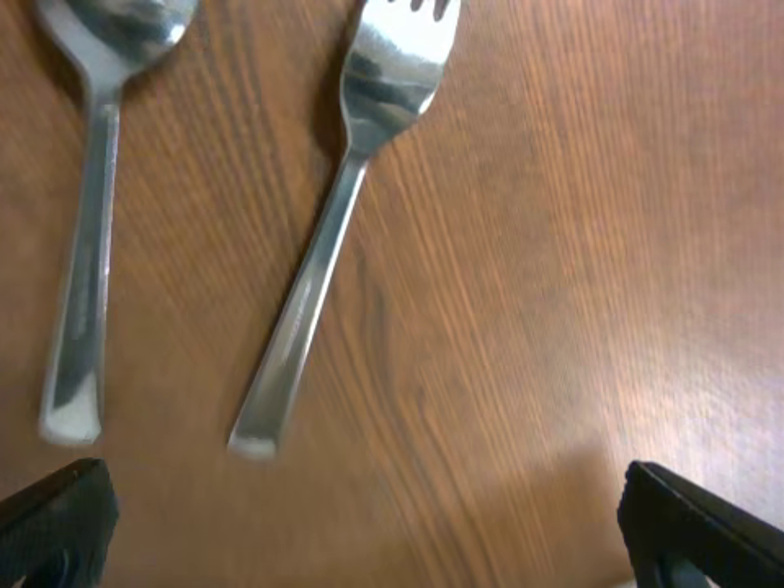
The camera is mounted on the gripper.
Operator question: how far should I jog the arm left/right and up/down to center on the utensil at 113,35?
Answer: left: 63 mm, up: 75 mm
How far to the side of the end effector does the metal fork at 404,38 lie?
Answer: right: 11 mm
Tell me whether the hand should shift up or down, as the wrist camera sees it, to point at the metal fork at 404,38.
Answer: up
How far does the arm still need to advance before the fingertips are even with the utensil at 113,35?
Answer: about 75 mm
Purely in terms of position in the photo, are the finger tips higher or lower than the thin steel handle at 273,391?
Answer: lower
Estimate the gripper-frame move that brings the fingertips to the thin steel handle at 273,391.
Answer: left: 32 mm, down: 42 mm, forward: 89 mm
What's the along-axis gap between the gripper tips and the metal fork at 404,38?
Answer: about 86 mm
